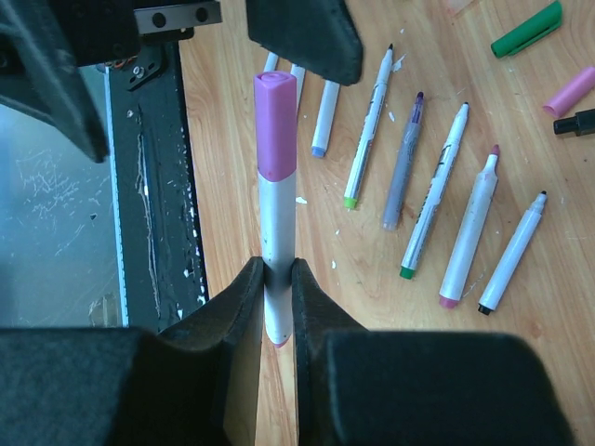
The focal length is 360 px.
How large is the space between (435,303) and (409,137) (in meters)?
0.120

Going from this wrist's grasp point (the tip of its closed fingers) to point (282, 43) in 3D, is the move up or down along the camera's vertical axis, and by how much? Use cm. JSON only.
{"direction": "up", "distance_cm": 9.3}

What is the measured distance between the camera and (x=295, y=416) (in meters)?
0.294

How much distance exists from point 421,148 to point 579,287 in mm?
132

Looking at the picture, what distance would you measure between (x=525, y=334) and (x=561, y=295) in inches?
1.25

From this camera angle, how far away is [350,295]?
0.283 metres

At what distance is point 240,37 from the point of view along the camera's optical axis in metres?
0.375

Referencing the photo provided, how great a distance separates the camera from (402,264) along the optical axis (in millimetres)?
256

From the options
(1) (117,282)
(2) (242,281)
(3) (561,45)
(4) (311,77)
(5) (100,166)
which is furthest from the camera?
(5) (100,166)

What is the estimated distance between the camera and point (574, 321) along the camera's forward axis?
0.212 meters

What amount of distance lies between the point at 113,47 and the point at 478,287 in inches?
9.64

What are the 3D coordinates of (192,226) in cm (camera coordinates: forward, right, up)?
(37.8, -10.7, -0.6)

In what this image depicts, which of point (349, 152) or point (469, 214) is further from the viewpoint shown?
point (349, 152)

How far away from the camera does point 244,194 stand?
0.347 metres

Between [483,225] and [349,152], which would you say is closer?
[483,225]

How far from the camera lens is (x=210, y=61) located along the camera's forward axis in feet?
1.290

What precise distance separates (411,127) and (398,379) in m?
0.258

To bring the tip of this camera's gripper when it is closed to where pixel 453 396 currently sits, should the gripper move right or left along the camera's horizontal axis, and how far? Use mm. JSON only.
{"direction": "right", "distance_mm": 20}

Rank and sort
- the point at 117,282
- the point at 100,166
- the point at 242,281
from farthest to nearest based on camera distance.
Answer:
the point at 100,166 > the point at 117,282 > the point at 242,281

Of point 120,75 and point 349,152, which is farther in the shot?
point 120,75

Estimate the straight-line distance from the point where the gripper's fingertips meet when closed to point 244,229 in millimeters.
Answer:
199

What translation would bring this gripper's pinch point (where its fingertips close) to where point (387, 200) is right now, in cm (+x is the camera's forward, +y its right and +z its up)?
(11.8, 7.5, 3.5)

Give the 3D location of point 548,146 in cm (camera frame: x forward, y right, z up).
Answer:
(22.8, 16.1, 4.7)

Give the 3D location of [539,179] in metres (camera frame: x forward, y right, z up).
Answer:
(0.228, 0.156, 0.026)

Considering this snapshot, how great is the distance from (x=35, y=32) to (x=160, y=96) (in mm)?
376

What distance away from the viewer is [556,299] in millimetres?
217

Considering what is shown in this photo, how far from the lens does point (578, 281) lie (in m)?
0.213
